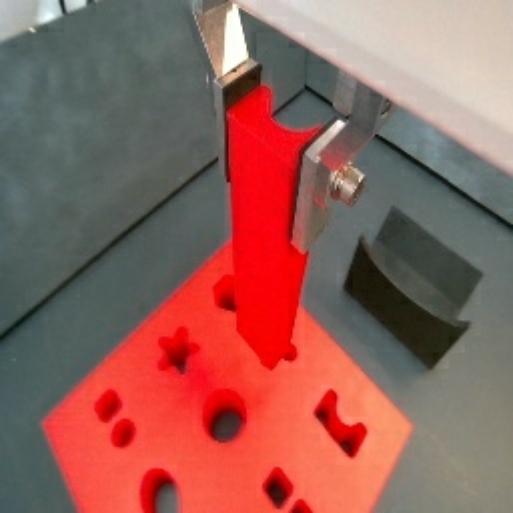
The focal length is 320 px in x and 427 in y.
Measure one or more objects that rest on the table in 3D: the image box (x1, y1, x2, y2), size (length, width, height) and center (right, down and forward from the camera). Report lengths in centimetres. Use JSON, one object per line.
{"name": "black curved plastic part", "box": [345, 208, 483, 369], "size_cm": [11.6, 10.5, 6.4], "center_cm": [18.5, 1.7, 36.8]}

